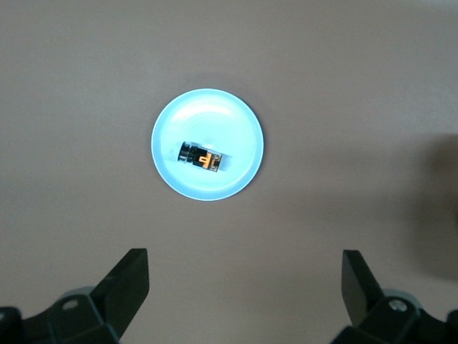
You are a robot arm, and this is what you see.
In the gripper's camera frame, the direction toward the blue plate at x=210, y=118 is up.
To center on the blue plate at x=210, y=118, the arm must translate left.
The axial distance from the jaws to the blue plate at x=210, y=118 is 16in.
